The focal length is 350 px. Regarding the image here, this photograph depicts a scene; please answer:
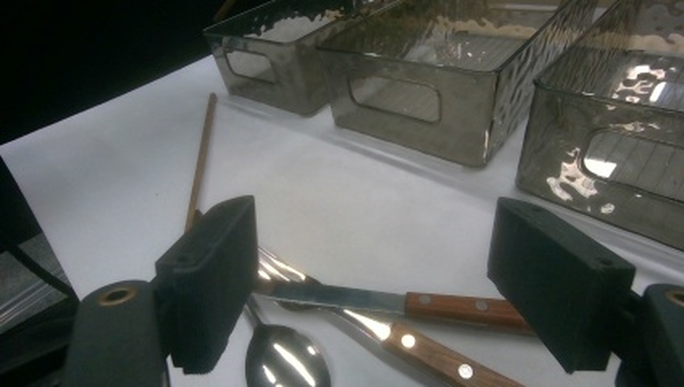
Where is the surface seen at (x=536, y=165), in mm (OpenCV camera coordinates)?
(120, -18, 214)

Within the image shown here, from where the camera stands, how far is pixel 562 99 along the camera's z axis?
0.18m

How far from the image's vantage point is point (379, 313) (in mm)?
185

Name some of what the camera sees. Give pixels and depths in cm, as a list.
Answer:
- spoon (286, 358): 17.8 cm
- wooden-handled knife (387, 303): 18.2 cm

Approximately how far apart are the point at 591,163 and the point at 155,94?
499 millimetres

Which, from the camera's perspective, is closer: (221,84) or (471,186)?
(471,186)

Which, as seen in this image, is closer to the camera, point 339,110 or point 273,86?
point 339,110

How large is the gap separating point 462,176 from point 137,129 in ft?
1.19

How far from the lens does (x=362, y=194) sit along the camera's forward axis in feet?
0.86

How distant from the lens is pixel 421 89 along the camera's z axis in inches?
10.27

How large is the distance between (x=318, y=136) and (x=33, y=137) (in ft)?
1.23

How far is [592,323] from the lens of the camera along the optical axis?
68 mm

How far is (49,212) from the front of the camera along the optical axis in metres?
0.31

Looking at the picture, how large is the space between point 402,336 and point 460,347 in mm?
32

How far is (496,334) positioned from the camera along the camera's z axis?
171 millimetres

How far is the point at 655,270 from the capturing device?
0.18m

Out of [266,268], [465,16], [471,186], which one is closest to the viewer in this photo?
[266,268]

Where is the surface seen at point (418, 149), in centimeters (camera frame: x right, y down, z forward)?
(6.3, -3.7, 28.2)
